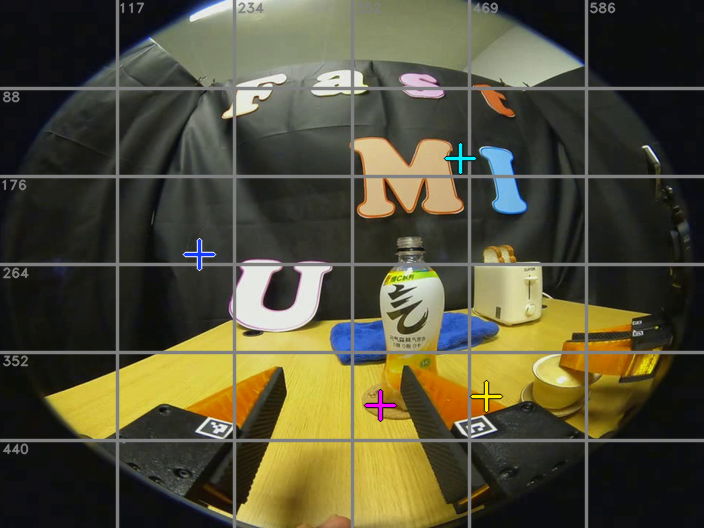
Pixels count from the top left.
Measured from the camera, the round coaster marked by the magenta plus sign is 216 mm away.
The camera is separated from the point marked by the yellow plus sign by 200 mm.
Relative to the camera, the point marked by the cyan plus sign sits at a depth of 706 mm.
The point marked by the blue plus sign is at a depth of 656 mm.
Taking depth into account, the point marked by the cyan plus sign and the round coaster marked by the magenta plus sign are 866 mm apart.
